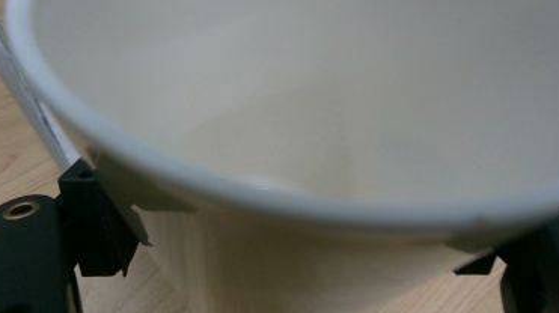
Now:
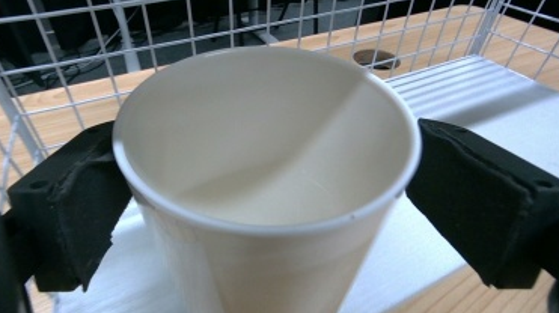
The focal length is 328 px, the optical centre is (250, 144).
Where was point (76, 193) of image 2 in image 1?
on the gripper
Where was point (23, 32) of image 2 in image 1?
out of view
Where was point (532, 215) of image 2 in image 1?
on the gripper
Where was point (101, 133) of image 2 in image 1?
on the gripper
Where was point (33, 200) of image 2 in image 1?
on the gripper
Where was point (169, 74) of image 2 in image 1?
out of view
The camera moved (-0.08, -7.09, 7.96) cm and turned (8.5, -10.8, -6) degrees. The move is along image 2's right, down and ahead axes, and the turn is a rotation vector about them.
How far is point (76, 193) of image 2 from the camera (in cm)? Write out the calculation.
Match in image 1: it moves with the camera, so can't triangulate
Depth: about 6.6 cm
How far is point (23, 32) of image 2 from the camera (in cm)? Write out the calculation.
Match in image 1: out of view, so can't triangulate
Depth: about 132.7 cm
